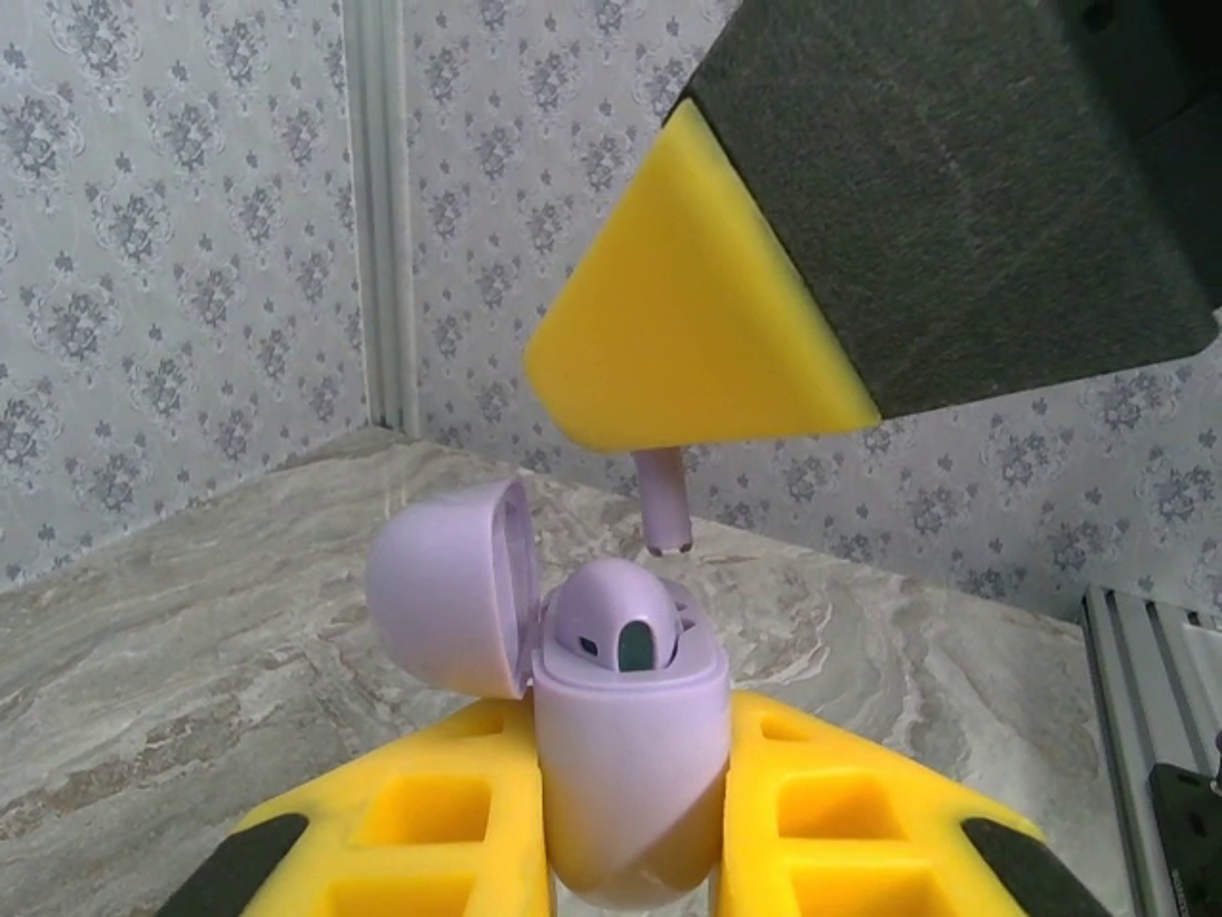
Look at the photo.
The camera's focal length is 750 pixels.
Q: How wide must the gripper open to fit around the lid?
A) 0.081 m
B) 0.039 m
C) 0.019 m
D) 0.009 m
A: C)
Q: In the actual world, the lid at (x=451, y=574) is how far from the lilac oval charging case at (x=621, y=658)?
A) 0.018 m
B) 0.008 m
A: A)
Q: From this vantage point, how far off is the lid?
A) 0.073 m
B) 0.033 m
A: A)
